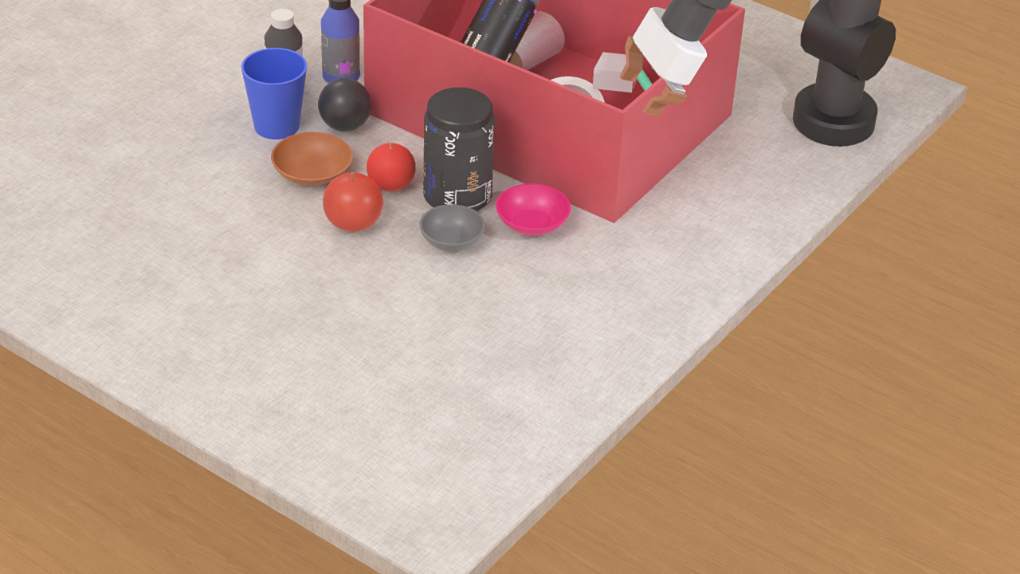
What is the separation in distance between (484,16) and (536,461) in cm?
70.0

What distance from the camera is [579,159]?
2542mm

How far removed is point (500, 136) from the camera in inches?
102.52

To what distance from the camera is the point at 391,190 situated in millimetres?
2588

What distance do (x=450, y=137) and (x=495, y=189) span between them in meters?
0.150

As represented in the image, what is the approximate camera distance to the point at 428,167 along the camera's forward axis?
2.538m

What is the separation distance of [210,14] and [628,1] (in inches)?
24.02

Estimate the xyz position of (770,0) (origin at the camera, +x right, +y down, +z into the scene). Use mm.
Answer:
(594, -654, 4614)

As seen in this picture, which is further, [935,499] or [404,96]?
[935,499]

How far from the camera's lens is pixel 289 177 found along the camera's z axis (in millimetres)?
2573

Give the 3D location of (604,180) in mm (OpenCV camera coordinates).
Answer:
(119, -134, 2536)

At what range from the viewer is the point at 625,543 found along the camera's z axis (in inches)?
130.45

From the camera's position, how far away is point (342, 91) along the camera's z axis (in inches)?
104.33

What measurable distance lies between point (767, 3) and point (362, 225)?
2307 mm

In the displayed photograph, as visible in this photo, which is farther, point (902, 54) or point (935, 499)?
point (902, 54)

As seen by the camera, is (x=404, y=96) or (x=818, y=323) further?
(x=818, y=323)

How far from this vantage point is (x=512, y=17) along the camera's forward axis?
2659 mm

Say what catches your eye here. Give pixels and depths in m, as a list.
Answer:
- bottle (340, 41): 2.733 m
- block (611, 73): 2.674 m
